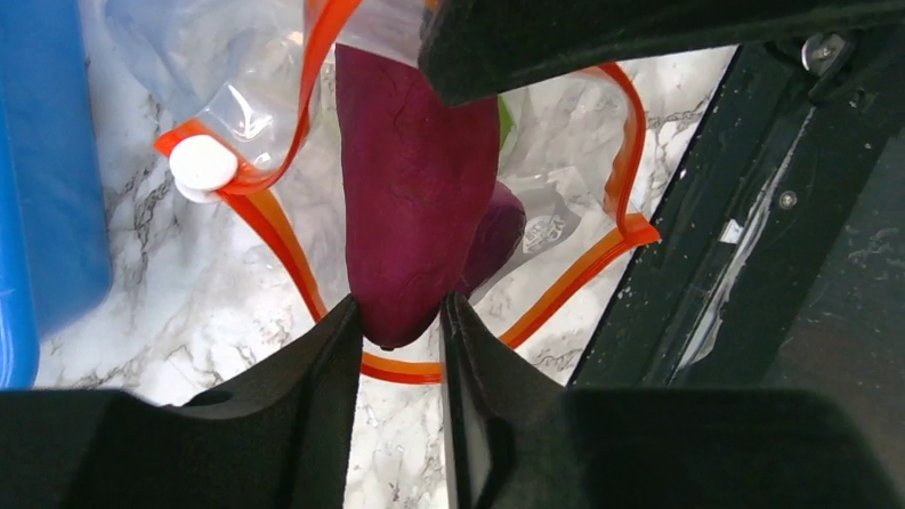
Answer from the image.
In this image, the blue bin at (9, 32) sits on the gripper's left.
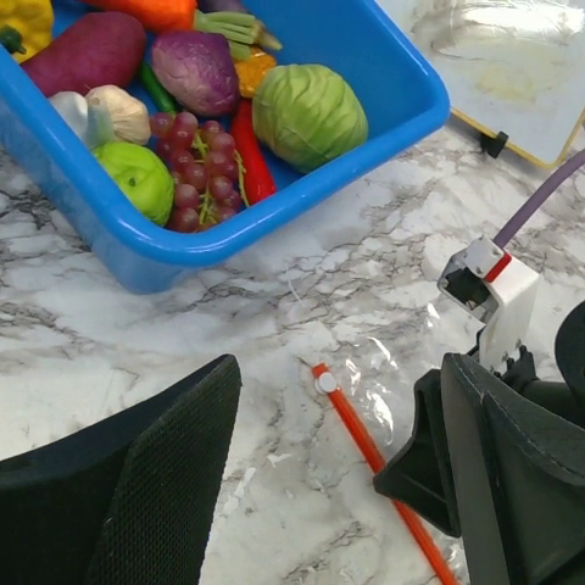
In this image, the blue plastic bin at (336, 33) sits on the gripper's left.
